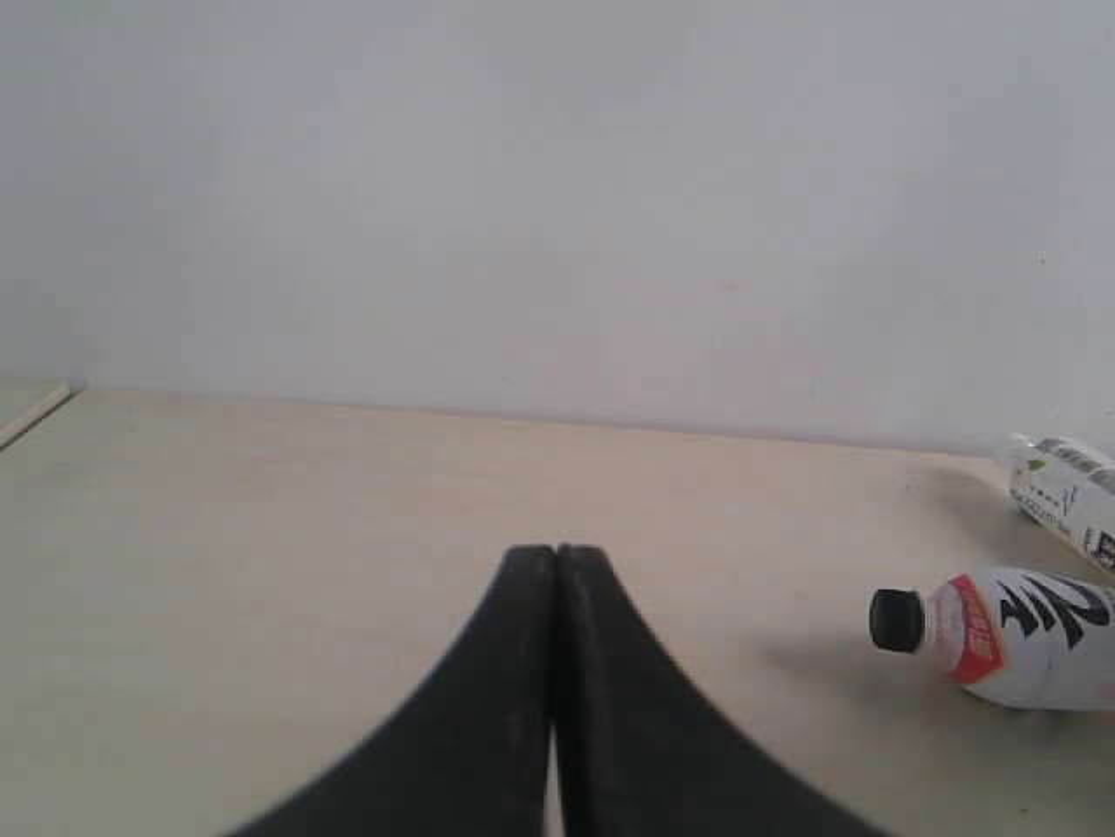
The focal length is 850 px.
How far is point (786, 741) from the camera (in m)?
0.412
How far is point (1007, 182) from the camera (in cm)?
62.1
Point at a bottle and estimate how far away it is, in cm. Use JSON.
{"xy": [1023, 637], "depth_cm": 39.3}
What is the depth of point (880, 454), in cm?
71.6
